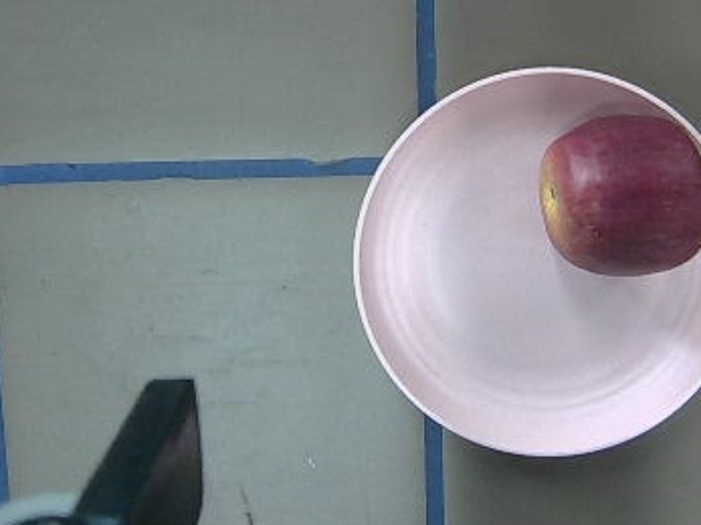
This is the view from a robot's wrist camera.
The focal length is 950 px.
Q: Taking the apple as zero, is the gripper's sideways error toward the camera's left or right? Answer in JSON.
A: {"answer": "left"}
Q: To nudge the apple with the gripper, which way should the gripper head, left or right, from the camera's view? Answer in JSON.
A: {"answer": "right"}
